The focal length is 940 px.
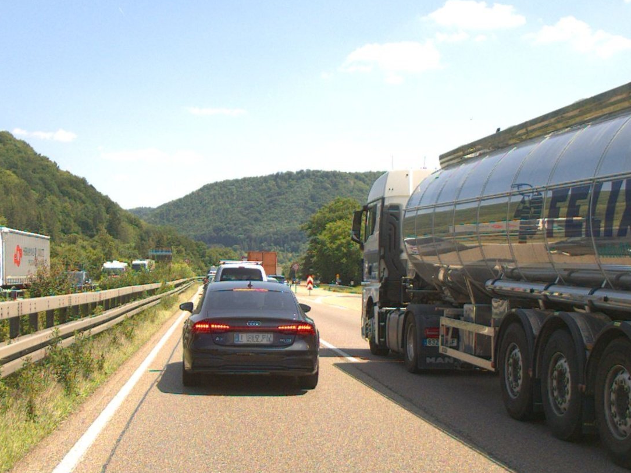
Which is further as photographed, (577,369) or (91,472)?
(577,369)

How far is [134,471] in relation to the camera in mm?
7197

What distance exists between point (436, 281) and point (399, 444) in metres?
8.16

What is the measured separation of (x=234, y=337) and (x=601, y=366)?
15.7 feet

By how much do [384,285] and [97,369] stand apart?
6555mm

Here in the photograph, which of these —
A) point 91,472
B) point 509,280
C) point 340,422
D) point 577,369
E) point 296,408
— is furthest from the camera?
point 509,280

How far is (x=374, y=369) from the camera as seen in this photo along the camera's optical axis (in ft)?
51.8

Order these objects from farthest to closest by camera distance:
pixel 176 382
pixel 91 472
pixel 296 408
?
pixel 176 382 → pixel 296 408 → pixel 91 472

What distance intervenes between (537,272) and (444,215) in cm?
347

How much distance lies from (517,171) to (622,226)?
3140mm

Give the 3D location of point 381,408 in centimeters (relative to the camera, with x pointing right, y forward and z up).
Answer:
(77, 1109, -193)

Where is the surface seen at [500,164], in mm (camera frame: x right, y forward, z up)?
(2407, 12612, 897)

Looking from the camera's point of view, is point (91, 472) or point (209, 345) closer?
point (91, 472)

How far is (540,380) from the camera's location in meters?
9.95

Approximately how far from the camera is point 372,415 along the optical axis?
1046 cm

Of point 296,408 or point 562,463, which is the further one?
point 296,408

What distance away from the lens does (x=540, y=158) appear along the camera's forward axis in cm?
1107

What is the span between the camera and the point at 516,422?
33.7 feet

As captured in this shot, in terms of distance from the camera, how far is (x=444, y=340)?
47.7 feet

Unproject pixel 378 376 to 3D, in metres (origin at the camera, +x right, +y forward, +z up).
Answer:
(0.97, 14.75, -2.09)

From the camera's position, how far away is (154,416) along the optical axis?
33.0 feet

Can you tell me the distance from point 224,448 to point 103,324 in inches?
406

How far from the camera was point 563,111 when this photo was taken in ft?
37.9
